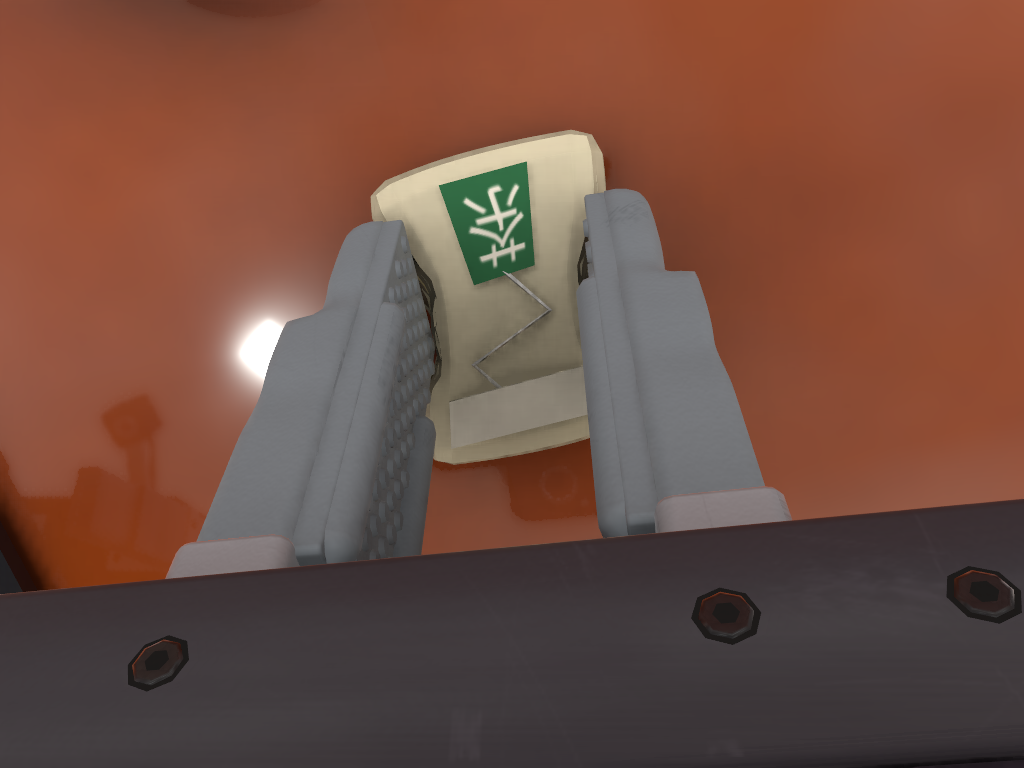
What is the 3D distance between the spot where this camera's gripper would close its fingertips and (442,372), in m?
0.021

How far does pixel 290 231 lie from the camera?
0.166m

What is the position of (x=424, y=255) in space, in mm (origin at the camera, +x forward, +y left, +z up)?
(149, 16, 23)

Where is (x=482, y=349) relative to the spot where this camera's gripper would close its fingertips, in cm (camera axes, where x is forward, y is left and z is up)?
(0.1, 0.4, -1.3)

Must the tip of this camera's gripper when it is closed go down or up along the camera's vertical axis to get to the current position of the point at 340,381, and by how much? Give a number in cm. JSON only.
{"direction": "down", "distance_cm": 1.9}

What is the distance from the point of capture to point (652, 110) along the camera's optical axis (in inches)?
6.17

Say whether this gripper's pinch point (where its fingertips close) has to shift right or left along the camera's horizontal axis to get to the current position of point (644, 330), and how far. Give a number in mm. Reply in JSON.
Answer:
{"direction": "right", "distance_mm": 18}

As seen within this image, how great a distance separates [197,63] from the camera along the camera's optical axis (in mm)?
161

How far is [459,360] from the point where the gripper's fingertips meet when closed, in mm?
17

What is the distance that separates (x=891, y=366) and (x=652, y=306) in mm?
78

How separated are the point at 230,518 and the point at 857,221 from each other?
0.411 ft

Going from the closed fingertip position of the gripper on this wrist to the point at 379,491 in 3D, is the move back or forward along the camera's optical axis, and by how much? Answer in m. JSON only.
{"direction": "back", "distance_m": 0.044}

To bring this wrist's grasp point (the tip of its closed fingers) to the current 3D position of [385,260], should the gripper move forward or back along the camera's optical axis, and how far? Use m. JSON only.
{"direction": "back", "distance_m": 0.019}

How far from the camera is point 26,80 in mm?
164

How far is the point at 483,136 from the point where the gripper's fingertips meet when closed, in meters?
0.029

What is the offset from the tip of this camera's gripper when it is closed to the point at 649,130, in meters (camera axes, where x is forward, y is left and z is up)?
(0.005, -0.027, 0.028)

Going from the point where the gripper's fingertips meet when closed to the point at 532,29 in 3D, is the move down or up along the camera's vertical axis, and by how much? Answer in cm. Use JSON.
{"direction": "up", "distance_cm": 4.6}

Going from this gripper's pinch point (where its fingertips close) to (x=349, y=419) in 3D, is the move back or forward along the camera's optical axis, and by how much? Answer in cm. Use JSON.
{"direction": "back", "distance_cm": 5.0}

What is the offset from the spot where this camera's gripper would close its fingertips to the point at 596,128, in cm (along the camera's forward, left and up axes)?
(0.6, -1.7, 2.8)
